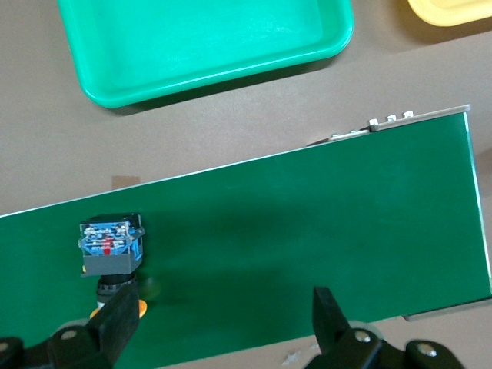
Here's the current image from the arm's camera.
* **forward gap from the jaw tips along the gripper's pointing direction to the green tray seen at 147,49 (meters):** 0.146
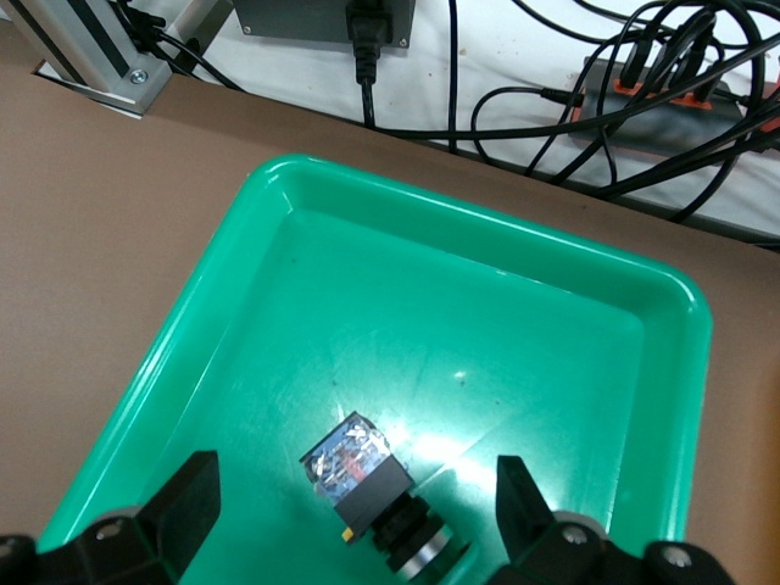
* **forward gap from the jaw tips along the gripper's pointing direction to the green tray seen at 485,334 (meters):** 0.091
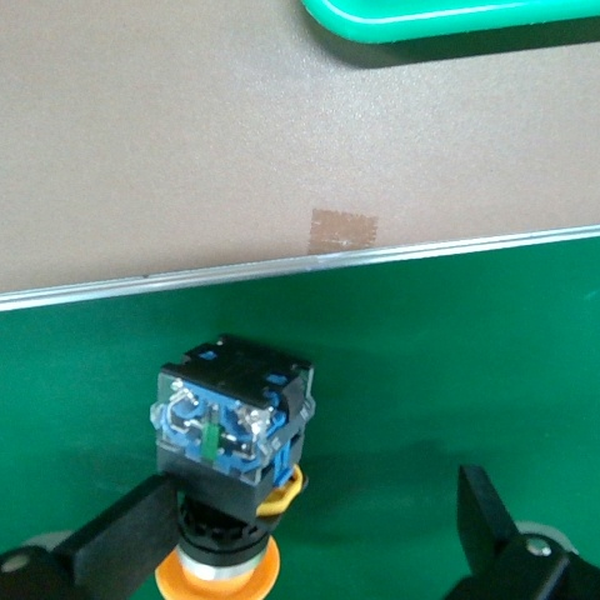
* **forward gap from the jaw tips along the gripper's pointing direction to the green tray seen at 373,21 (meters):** 0.029
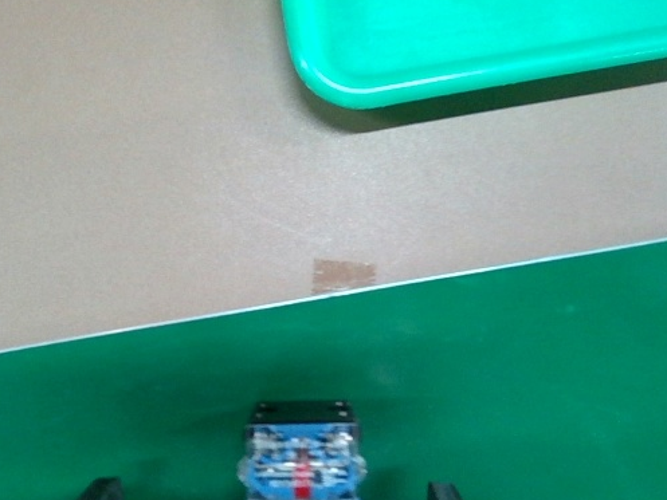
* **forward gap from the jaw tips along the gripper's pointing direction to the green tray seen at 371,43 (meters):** 0.095
